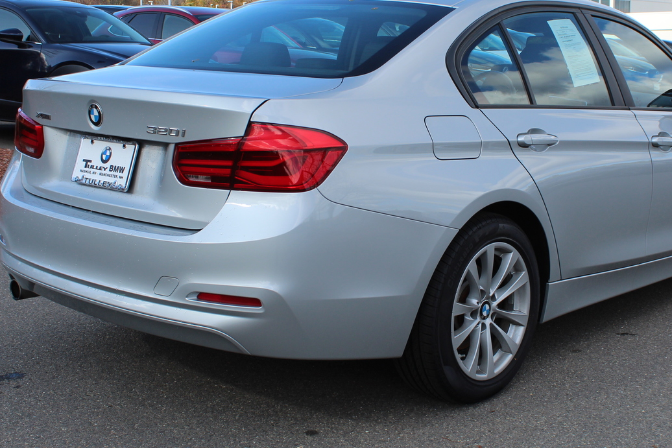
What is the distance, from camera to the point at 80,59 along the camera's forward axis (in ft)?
32.1

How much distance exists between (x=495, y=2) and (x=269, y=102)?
134 cm

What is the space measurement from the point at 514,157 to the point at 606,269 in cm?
90

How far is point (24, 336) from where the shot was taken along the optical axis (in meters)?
4.12

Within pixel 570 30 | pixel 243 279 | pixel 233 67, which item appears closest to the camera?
pixel 243 279

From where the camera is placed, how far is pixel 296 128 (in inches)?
108

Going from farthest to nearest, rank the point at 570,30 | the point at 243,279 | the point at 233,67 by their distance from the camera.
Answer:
the point at 570,30 > the point at 233,67 > the point at 243,279

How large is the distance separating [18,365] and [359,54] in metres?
1.95

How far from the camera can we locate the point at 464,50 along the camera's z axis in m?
3.35

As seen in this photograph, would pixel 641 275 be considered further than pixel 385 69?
Yes

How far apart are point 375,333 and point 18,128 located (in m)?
1.71

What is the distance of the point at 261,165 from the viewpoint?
8.97ft

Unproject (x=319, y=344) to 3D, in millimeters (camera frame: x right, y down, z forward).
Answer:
(-52, 395, 2881)

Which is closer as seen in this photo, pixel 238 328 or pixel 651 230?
pixel 238 328

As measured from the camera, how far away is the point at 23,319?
172 inches

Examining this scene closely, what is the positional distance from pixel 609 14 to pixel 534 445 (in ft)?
7.50

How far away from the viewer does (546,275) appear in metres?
3.58

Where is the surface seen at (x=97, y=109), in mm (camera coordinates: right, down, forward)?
(-830, -400, 3083)

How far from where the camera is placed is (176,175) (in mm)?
2868

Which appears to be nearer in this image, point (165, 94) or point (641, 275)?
point (165, 94)

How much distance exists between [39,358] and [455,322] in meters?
1.83

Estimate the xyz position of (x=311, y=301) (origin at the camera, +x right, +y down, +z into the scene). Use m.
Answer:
(-0.08, 0.25, 2.79)

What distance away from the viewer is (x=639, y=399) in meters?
3.39
